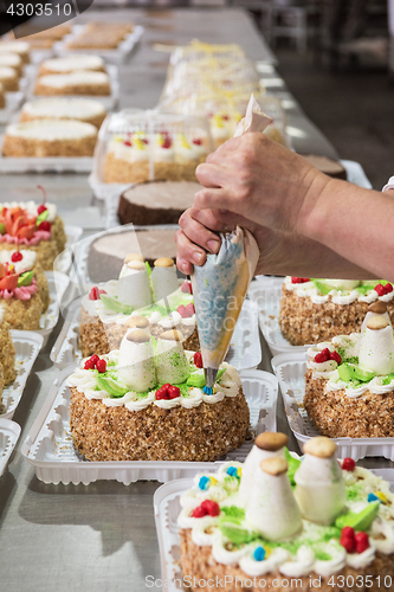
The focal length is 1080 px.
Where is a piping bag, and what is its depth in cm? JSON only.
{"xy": [225, 277], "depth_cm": 99.2}
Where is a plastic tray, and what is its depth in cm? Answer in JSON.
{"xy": [76, 469], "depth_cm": 116.7}
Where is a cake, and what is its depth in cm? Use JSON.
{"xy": [155, 405], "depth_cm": 118.4}
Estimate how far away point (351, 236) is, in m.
0.98
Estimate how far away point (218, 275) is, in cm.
99.3
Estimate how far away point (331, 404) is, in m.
1.24
